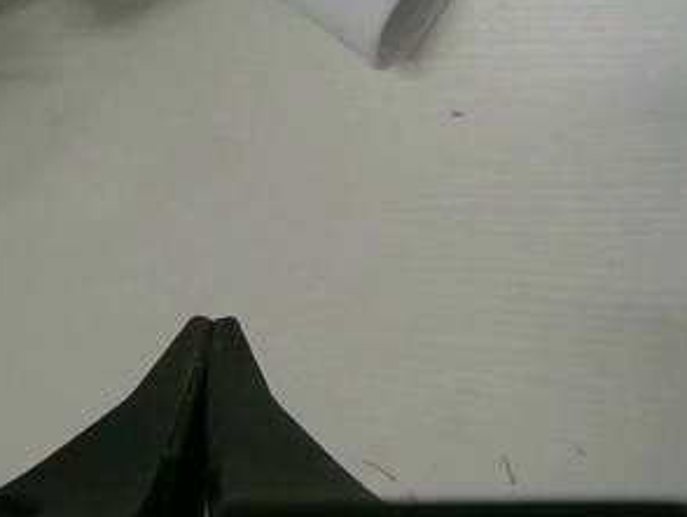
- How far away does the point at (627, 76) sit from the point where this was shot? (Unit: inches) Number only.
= 12.7
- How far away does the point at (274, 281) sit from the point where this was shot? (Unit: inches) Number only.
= 16.1
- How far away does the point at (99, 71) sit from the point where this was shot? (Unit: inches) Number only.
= 16.4
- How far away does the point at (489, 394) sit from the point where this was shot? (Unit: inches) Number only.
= 14.9
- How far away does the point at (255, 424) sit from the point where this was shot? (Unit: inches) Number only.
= 3.9
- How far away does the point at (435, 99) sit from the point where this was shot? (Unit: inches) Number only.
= 13.9
